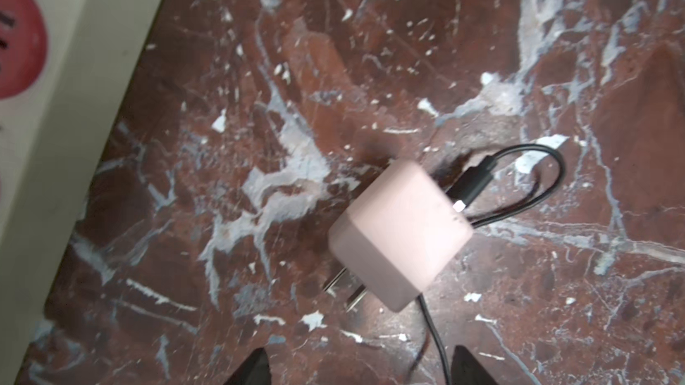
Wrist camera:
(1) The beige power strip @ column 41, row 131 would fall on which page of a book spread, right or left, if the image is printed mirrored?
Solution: right
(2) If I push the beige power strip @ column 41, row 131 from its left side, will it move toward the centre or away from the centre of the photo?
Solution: toward the centre
